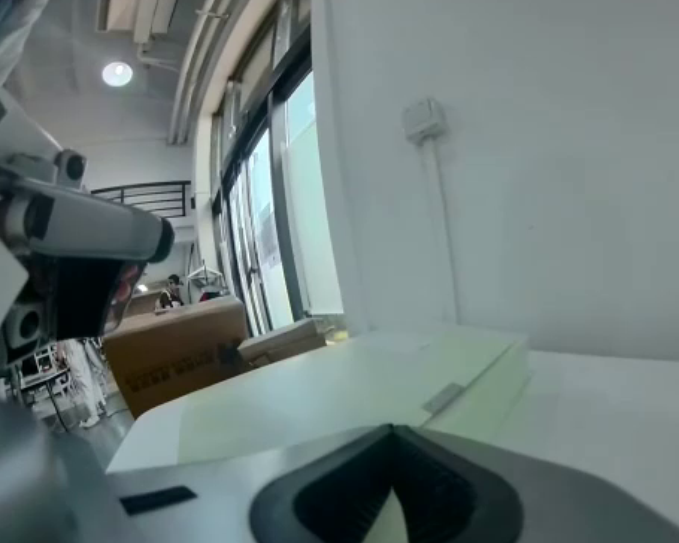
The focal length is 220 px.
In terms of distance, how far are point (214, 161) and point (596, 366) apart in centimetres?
504.4

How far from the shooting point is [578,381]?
14.0cm

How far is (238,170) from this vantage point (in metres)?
2.600

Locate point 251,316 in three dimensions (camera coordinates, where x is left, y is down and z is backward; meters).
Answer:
(1.021, 0.492, -2.563)

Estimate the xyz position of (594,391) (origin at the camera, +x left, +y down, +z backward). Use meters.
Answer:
(-0.254, 0.114, -0.112)

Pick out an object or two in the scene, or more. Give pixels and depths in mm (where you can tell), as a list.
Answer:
- folder (351, 387)
- cardboard box (178, 351)
- clip (442, 399): 119 mm

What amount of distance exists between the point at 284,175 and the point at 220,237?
8.575ft

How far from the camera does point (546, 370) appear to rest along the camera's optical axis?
0.603 feet

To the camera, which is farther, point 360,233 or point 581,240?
point 360,233

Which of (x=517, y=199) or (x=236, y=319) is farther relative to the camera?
(x=236, y=319)

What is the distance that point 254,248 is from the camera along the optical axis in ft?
7.451

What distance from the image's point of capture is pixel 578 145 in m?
0.219

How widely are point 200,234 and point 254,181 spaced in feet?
6.835

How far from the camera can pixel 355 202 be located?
64.5 centimetres

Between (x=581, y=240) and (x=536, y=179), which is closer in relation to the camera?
(x=581, y=240)

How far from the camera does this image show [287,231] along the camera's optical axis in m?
1.693

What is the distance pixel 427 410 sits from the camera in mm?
114

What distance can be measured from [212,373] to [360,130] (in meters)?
0.920
